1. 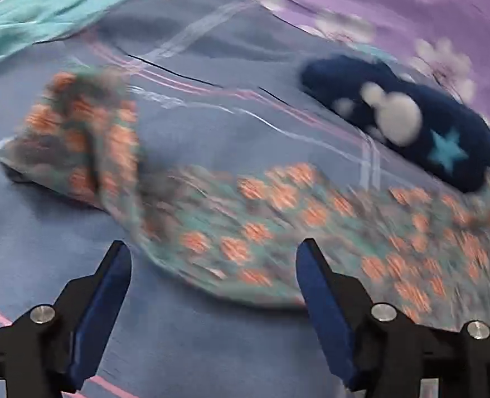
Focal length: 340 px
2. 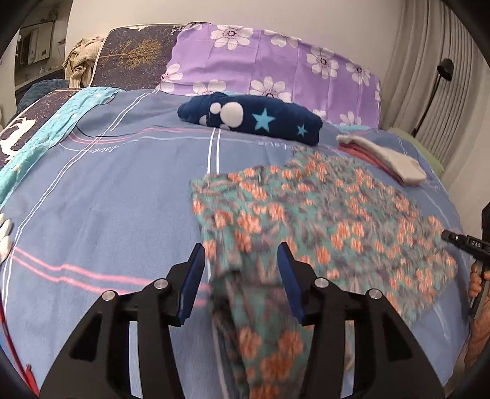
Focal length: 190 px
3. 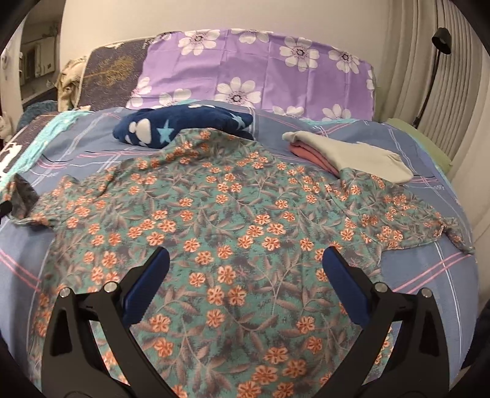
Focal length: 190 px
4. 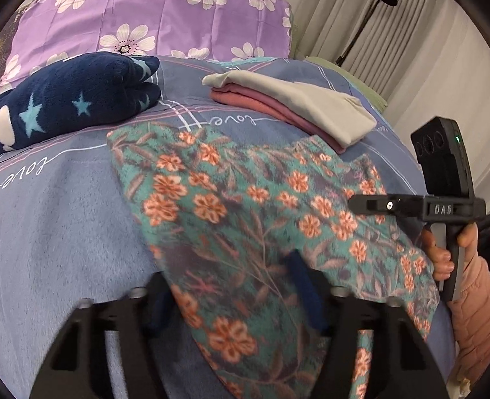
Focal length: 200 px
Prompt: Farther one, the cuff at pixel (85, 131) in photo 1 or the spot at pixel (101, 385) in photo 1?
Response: The cuff at pixel (85, 131) in photo 1

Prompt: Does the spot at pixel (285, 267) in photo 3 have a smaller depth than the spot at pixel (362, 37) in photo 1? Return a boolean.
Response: True

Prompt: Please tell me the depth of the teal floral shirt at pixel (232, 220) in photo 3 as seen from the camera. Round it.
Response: 9 inches

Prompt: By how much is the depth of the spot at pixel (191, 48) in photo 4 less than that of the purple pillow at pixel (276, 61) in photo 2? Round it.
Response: 9 inches

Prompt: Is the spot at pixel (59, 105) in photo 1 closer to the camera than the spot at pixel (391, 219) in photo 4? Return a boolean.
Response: False

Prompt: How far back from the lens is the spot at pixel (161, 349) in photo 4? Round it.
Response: 3 inches

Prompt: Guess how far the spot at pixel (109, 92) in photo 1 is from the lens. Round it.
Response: 7 inches

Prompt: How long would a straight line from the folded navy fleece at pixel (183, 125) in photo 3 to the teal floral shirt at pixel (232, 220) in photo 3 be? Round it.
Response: 9 inches

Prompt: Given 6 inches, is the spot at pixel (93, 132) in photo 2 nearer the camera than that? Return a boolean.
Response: False

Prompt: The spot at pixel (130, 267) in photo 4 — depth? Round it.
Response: 4 inches

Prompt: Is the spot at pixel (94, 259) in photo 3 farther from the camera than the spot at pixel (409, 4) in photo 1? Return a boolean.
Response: False

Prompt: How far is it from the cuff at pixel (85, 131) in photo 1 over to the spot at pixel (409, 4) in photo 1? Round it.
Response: 38 inches

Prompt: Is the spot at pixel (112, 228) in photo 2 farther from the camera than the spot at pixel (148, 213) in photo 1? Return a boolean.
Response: False

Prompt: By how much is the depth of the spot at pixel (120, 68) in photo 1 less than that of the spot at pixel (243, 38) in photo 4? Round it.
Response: 13 inches

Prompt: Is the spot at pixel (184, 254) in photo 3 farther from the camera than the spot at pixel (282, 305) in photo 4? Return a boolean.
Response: True

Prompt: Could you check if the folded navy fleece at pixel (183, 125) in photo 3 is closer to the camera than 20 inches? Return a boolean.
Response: True

